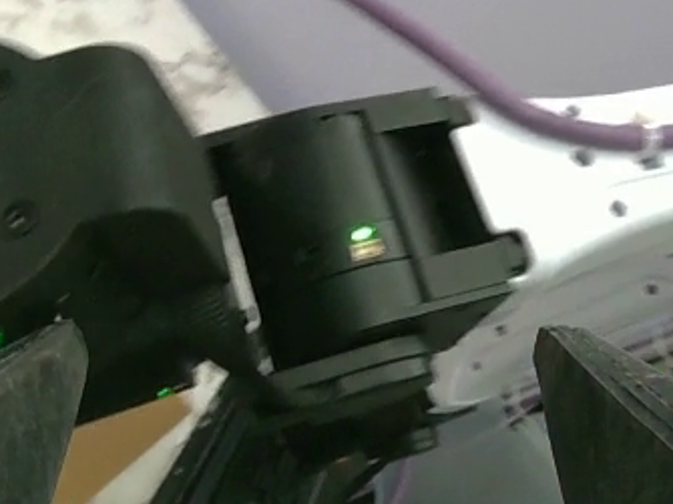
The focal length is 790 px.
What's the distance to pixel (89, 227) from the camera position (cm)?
Estimated at 13.3 cm.
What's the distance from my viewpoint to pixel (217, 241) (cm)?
Approximately 16.7 cm.
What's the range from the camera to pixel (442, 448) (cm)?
About 73.3 cm.
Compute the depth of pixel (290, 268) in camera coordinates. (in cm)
Somewhere near 20.8 cm.
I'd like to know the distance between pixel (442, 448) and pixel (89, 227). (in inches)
roughly 25.4 in
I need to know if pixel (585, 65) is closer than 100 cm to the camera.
Yes
